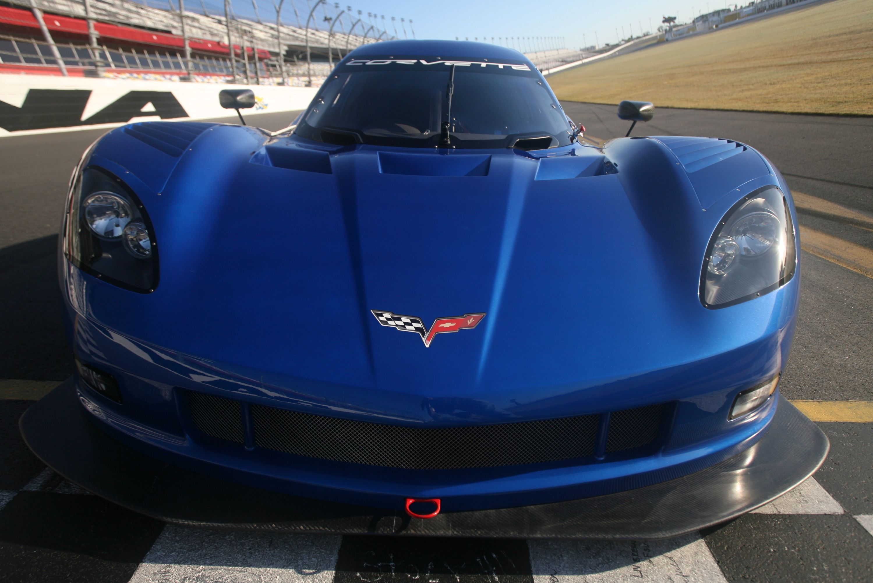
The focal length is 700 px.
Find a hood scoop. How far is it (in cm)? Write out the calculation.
Position in the image: (435, 164)
Edges: (379, 163), (490, 165)
Size in pixels = sqrt((490 - 379)^2 + (165 - 163)^2) = 111 px
Real size: about 38.3 cm
Depth = focal length * real size / size in pixels = 700 * 38.3 / 111 = 241.5 cm
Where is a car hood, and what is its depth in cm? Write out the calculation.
Position in the image: (429, 263)
Edges: (93, 289), (774, 294)
Size in pixels = sqrt((774 - 93)^2 + (294 - 289)^2) = 681 px
Real size: about 183.8 cm
Depth = focal length * real size / size in pixels = 700 * 183.8 / 681 = 188.9 cm
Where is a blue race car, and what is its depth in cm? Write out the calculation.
Position in the image: (394, 261)
Edges: (64, 298), (791, 322)
Size in pixels = sqrt((791 - 64)^2 + (322 - 298)^2) = 727 px
Real size: about 188.2 cm
Depth = focal length * real size / size in pixels = 700 * 188.2 / 727 = 181.2 cm
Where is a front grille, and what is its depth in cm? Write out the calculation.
Position in the image: (425, 441)
Edges: (195, 423), (652, 441)
Size in pixels = sqrt((652 - 195)^2 + (441 - 423)^2) = 457 px
Real size: about 110.1 cm
Depth = focal length * real size / size in pixels = 700 * 110.1 / 457 = 168.6 cm
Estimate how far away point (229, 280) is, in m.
1.854
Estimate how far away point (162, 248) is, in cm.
193.2
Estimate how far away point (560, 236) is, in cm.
202.6
